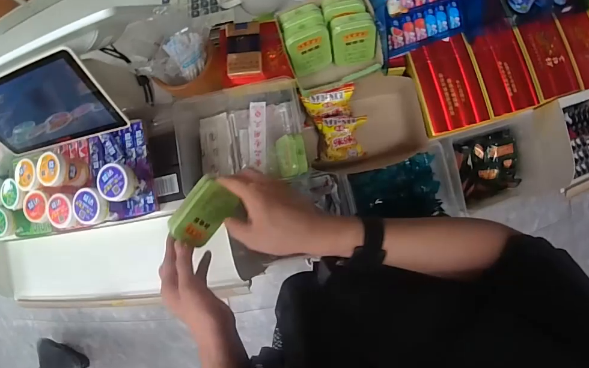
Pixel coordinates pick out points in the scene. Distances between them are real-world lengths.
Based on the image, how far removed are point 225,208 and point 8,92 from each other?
0.357 meters

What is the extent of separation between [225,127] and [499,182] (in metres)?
0.584

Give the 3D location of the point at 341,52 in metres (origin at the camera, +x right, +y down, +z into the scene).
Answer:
(0.071, -0.184, 0.501)

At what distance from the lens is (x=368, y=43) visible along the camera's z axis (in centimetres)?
48.2

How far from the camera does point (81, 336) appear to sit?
1551 millimetres

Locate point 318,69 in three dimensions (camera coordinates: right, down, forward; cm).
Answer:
(3.8, -16.7, 52.8)

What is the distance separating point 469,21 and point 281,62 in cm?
31.9

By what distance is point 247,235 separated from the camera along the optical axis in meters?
0.395

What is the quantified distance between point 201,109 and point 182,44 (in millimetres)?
158

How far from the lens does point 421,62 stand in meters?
0.529

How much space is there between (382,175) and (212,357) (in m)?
0.470

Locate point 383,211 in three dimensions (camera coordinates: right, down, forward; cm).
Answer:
(17.9, 5.7, 73.1)

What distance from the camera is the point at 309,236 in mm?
369

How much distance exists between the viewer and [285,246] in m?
0.376

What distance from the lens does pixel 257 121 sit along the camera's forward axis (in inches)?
23.50

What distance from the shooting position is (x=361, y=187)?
70.3 cm

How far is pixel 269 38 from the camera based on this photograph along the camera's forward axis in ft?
1.786
